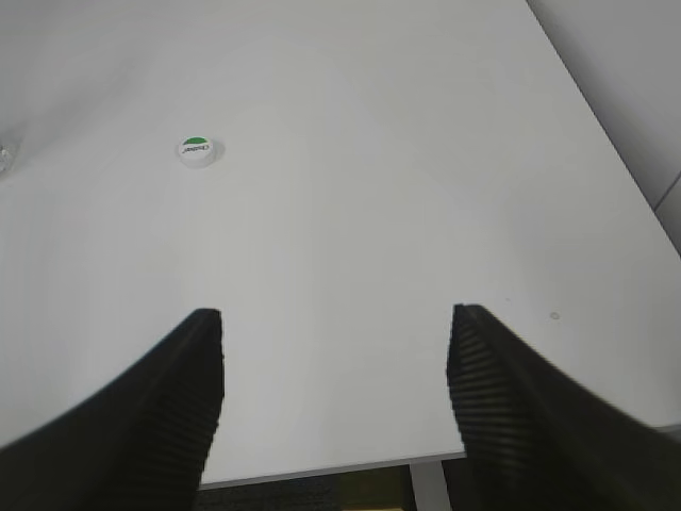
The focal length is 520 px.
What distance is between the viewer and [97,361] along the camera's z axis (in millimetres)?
351

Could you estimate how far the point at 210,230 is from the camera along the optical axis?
417 millimetres

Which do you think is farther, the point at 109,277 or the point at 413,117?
the point at 413,117

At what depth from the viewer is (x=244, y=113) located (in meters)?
0.512

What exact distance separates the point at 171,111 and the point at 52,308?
0.755ft

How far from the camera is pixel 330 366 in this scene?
1.137ft

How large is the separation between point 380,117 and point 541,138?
0.503 feet

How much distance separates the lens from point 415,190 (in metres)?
0.452

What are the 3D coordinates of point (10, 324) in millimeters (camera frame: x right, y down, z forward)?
(-228, 60, 360)

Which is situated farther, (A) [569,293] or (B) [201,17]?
(B) [201,17]

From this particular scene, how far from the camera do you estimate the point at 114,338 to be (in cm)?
36.2

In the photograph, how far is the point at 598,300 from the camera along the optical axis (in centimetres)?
38.6

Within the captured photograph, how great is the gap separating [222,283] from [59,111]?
277 mm

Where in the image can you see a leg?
(426, 484)

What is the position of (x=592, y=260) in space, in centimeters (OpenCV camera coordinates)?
(19.4, 1.9, 40.9)

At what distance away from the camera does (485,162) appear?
1.559 feet

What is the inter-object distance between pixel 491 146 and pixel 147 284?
32.3cm

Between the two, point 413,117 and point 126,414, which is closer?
point 126,414
